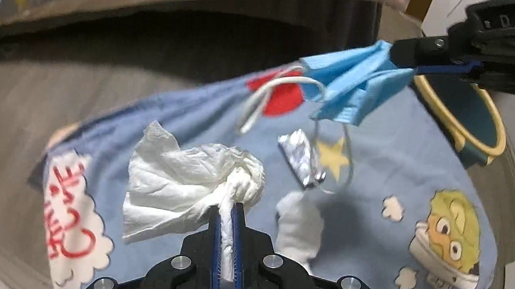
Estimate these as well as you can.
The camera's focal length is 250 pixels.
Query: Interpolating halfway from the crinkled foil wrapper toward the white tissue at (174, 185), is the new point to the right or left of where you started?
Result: left
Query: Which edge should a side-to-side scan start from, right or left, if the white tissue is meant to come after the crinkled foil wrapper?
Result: right
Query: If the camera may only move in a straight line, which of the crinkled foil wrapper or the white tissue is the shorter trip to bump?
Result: the white tissue
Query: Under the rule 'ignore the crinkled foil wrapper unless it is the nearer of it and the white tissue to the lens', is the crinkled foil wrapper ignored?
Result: yes
